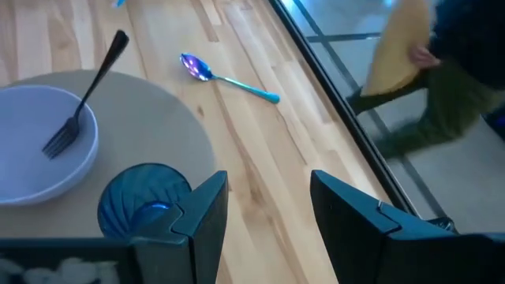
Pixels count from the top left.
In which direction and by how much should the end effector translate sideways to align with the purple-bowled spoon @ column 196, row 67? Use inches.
left by 4.4 inches

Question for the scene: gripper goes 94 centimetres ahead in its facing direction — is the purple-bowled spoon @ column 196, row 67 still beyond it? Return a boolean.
false

